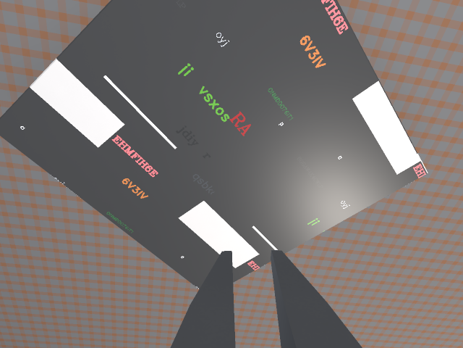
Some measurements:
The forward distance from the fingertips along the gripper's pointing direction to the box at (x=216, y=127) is 12 cm.
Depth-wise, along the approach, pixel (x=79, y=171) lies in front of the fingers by 11 cm.
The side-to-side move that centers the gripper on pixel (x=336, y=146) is 7 cm to the right.
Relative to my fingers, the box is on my left.
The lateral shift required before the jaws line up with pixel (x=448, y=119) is 18 cm to the right.
